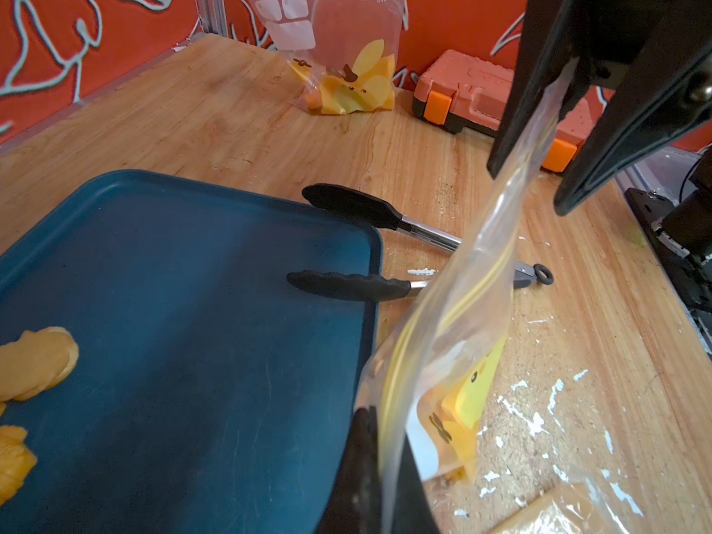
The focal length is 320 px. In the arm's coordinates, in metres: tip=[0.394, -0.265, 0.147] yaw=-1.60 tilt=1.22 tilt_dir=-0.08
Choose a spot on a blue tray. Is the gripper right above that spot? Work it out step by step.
Blue tray: at (188, 435)
Spot straight below the gripper: (351, 489)
Gap right in the image ≈ -0.098 m
Gap up in the image ≈ 0.022 m
Image right, in the arm's axes = (cos(yaw), sin(yaw)) = (cos(-1.60), sin(-1.60)) = (-0.029, -1.000)
Image up, in the arm's axes = (-sin(yaw), cos(yaw)) = (1.000, -0.029)
Move = gap right × image right + gap up × image up = -0.098 × (-0.029, -1.000) + 0.022 × (1.000, -0.029) = (0.025, 0.097) m
New position = tip + move = (0.394, -0.265) + (0.025, 0.097) = (0.419, -0.168) m
Distance to move = √(0.025² + 0.097²) = 0.100 m
Lined up (within 0.02 m)? 0.100 ≥ 0.02, so no
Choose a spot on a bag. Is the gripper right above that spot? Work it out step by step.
Bag: at (332, 17)
Spot straight below the gripper: (351, 489)
Gap right in the image ≈ -0.060 m
Gap up in the image ≈ 0.397 m
Image right, in the arm's axes = (cos(yaw), sin(yaw)) = (cos(-1.60), sin(-1.60)) = (-0.029, -1.000)
Image up, in the arm's axes = (-sin(yaw), cos(yaw)) = (1.000, -0.029)
Move = gap right × image right + gap up × image up = -0.060 × (-0.029, -1.000) + 0.397 × (1.000, -0.029) = (0.399, 0.048) m
New position = tip + move = (0.394, -0.265) + (0.399, 0.048) = (0.793, -0.217) m
Distance to move = √(0.399² + 0.048²) = 0.402 m
Lined up (within 0.02 m)? 0.402 ≥ 0.02, so no
